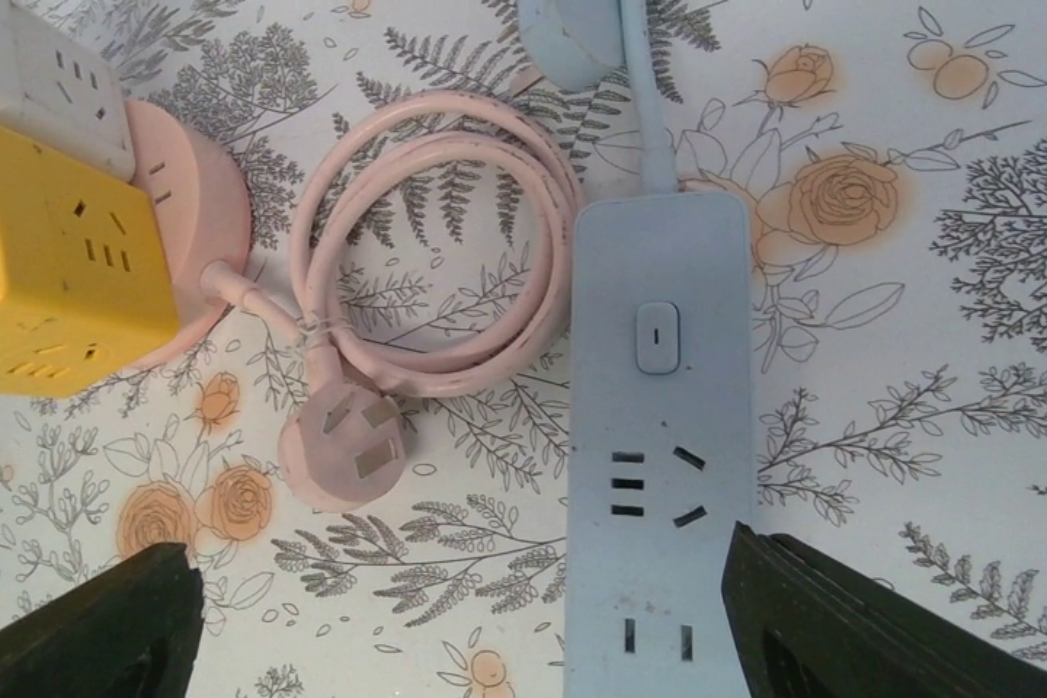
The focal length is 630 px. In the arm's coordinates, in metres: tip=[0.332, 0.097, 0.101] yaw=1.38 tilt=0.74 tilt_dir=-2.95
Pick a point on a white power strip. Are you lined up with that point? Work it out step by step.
White power strip: at (662, 480)
Spot straight below the gripper: (561, 547)
Gap right in the picture ≈ 0.024 m
Gap up in the picture ≈ 0.016 m
Picture right, in the arm's axes = (cos(yaw), sin(yaw)) = (cos(1.38), sin(1.38)) = (0.190, 0.982)
Picture up, in the arm's axes = (-sin(yaw), cos(yaw)) = (-0.982, 0.190)
Move = gap right × picture right + gap up × picture up = 0.024 × (0.190, 0.982) + 0.016 × (-0.982, 0.190) = (-0.011, 0.027) m
Target = tip + move = (0.332, 0.097) + (-0.011, 0.027) = (0.321, 0.124) m
Length of the move = √((-0.011)² + 0.027²) = 0.029 m
Lined up (within 0.02 m)? 0.029 ≥ 0.02, so no
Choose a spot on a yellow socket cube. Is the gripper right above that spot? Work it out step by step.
Yellow socket cube: at (12, 287)
Spot straight below the gripper: (561, 547)
Gap right in the picture ≈ -0.125 m
Gap up in the picture ≈ 0.064 m
Picture right, in the arm's axes = (cos(yaw), sin(yaw)) = (cos(1.38), sin(1.38)) = (0.190, 0.982)
Picture up, in the arm's axes = (-sin(yaw), cos(yaw)) = (-0.982, 0.190)
Move = gap right × picture right + gap up × picture up = -0.125 × (0.190, 0.982) + 0.064 × (-0.982, 0.190) = (-0.087, -0.111) m
Target = tip + move = (0.332, 0.097) + (-0.087, -0.111) = (0.245, -0.014) m
Length of the move = √((-0.087)² + (-0.111)²) = 0.141 m
Lined up (within 0.02 m)? 0.141 ≥ 0.02, so no
